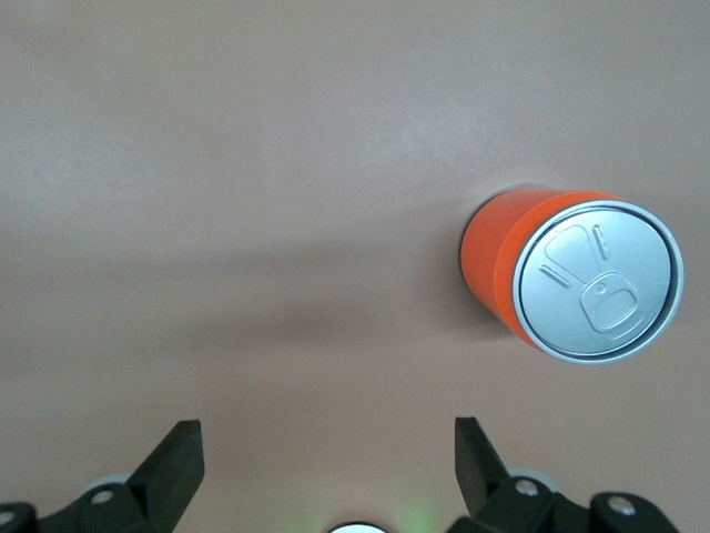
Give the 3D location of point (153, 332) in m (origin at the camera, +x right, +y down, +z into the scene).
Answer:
(-0.315, 0.099, 0.659)

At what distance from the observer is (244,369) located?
0.67 metres

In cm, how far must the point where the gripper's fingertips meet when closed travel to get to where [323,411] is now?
54.0

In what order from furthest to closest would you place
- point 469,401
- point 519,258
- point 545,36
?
point 469,401
point 545,36
point 519,258

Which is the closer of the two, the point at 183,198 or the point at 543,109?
the point at 543,109

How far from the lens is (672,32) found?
1.789ft

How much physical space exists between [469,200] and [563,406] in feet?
1.16

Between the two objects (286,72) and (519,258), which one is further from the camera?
(286,72)

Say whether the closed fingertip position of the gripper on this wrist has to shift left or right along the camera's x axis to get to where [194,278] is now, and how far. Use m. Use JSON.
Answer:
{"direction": "left", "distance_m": 0.232}

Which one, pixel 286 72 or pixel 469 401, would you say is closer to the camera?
pixel 286 72

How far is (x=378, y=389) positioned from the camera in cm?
66.4

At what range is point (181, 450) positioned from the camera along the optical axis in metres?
0.14

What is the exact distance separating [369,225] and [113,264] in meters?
0.39

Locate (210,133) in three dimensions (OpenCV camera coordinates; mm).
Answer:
(-205, -186, 593)

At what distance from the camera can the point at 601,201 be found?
0.40 metres

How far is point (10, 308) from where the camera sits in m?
0.66

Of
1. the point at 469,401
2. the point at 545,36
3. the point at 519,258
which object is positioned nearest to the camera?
the point at 519,258

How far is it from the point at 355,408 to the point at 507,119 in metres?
0.48

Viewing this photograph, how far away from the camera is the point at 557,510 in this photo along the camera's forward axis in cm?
10.0

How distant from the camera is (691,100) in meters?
0.56

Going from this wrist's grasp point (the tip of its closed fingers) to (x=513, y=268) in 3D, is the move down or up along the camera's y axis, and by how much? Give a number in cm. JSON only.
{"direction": "up", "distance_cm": 6.0}

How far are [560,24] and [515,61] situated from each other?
0.231 feet

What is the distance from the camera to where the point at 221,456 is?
2.299ft

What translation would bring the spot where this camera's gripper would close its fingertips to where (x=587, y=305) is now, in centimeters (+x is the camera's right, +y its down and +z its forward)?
(23.6, -2.3, 25.5)

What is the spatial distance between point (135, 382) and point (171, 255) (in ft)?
0.72

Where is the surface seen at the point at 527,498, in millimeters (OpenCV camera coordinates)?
(40, 54, 100)

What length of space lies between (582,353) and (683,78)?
408 millimetres
